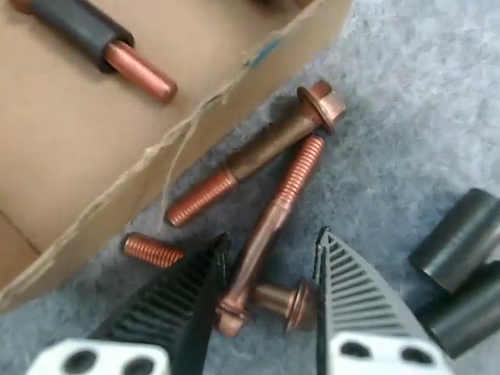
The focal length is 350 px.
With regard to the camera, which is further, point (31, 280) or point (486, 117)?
point (486, 117)

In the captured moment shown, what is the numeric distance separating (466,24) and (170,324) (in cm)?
14.4

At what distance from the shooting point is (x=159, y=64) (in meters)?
0.142

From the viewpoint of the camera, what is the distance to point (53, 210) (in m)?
0.146

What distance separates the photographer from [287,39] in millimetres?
92

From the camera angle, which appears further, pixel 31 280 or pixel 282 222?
pixel 282 222

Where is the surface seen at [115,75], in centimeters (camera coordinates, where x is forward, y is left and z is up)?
(14.4, 5.5, 4.5)

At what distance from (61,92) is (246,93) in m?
0.087

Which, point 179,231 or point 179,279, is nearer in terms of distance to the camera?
point 179,279

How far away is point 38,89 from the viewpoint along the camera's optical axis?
148mm

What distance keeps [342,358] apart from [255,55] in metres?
0.070

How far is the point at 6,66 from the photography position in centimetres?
15.0

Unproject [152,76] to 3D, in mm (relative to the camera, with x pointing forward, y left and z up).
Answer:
(131, 36, 41)

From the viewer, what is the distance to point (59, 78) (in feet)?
0.482

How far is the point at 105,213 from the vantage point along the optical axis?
0.104m

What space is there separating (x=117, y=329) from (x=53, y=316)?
0.085 metres

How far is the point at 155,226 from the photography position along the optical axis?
5.66 inches
